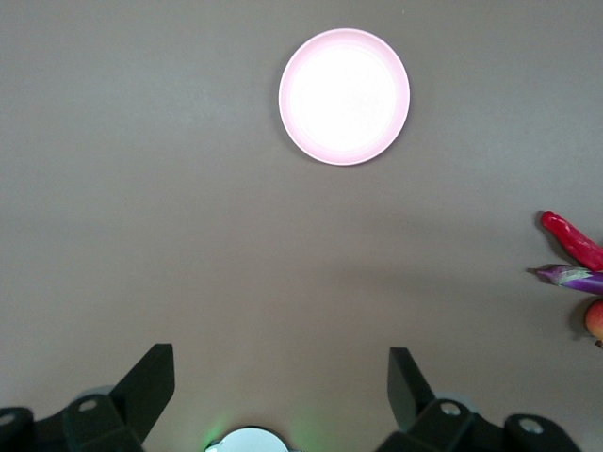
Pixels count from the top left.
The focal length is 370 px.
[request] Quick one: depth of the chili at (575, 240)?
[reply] Somewhere near 587 millimetres.
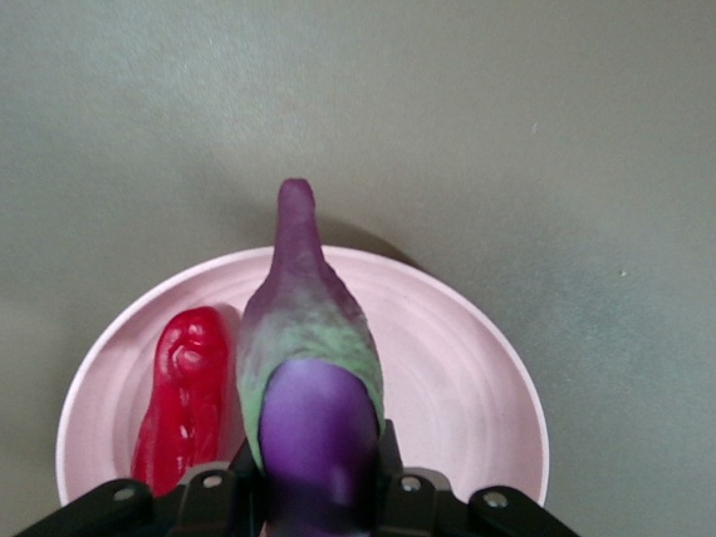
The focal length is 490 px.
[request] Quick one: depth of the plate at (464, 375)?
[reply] Somewhere near 207 millimetres.
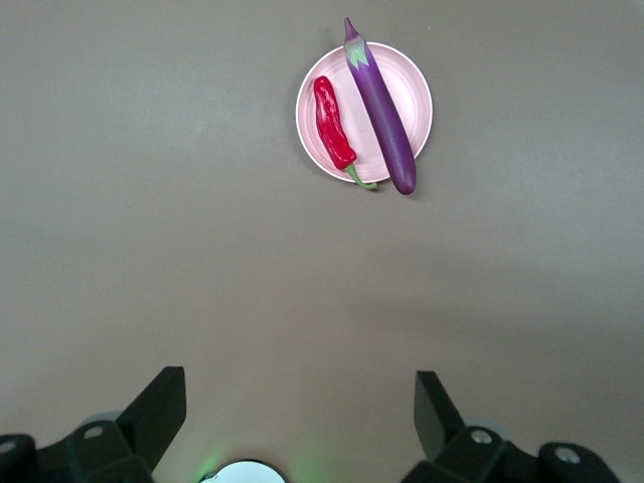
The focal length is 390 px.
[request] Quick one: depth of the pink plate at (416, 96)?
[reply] Somewhere near 573 millimetres.
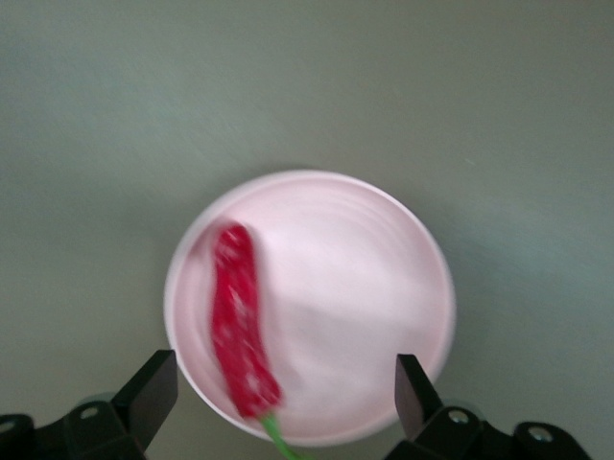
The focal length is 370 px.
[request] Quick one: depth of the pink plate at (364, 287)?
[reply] Somewhere near 281 millimetres.
